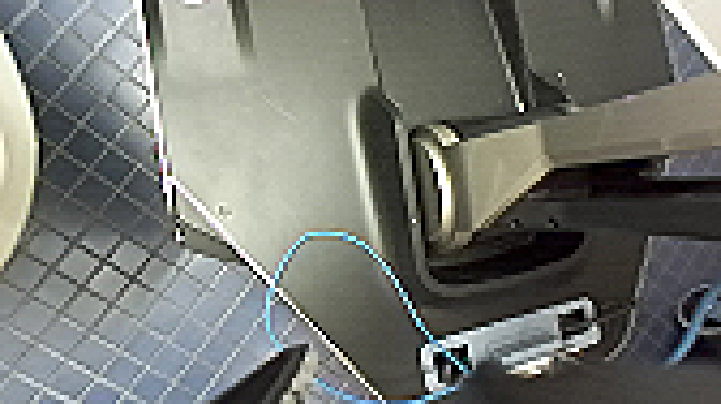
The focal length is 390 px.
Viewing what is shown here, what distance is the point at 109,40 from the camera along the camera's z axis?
2.056 ft

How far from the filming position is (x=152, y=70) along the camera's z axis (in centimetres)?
35.9

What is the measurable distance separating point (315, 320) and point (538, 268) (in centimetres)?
24.4

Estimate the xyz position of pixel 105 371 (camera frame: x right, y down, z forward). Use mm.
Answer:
(-420, 267, 641)

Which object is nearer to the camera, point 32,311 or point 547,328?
point 547,328

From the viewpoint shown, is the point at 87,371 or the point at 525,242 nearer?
the point at 525,242

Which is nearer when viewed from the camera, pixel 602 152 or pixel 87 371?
pixel 602 152

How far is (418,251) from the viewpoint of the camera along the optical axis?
0.377m

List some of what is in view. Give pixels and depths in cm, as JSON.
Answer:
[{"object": "floor", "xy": [87, 290], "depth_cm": 63.1}]

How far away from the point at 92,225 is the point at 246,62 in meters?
0.441

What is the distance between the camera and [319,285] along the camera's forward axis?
14.94 inches

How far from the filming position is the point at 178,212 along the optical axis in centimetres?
37.1

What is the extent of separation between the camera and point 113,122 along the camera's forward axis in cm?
63.5

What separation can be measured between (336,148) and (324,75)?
0.260 feet

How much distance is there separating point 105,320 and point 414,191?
0.580 metres

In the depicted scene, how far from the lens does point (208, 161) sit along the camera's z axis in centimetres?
37.0

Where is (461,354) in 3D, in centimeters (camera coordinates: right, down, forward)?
(11.5, 15.4, 41.6)

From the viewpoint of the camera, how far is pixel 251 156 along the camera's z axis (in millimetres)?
378
